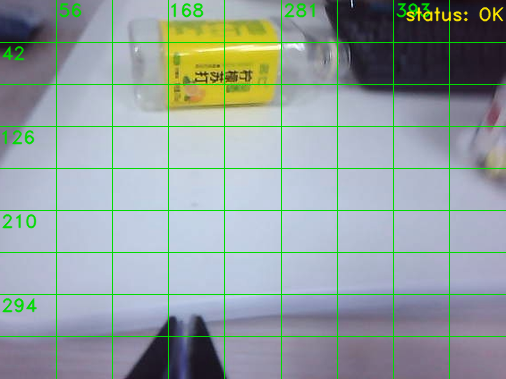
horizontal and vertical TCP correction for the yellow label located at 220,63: right by 0.2cm / up by 0.2cm
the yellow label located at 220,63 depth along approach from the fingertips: 22.8cm
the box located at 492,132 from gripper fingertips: 27.1cm
